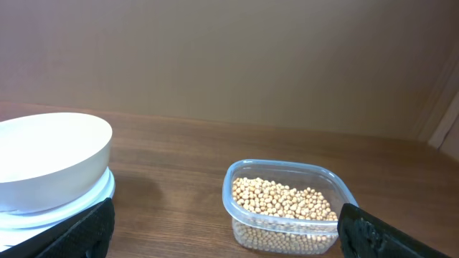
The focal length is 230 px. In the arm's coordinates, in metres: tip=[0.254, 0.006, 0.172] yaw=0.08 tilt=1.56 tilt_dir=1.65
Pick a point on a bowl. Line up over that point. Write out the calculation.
Bowl: pixel (54, 143)
Going straight down, the gripper lands: below the picture
Gap right in the picture ≈ -0.260 m
Gap up in the picture ≈ 0.240 m
Picture right, in the arm's axes = (cos(yaw), sin(yaw)) = (cos(0.08), sin(0.08)) = (0.997, 0.080)
Picture up, in the arm's axes = (-sin(yaw), cos(yaw)) = (-0.080, 0.997)
Move = gap right × picture right + gap up × picture up = -0.260 × (0.997, 0.080) + 0.240 × (-0.080, 0.997) = (-0.278, 0.218) m
New position = tip + move = (0.254, 0.006) + (-0.278, 0.218) = (-0.024, 0.224) m
Distance to move = √((-0.278)² + 0.218²) = 0.353 m
Lined up to begin with (within 0.02 m)? 0.353 ≥ 0.02, so no
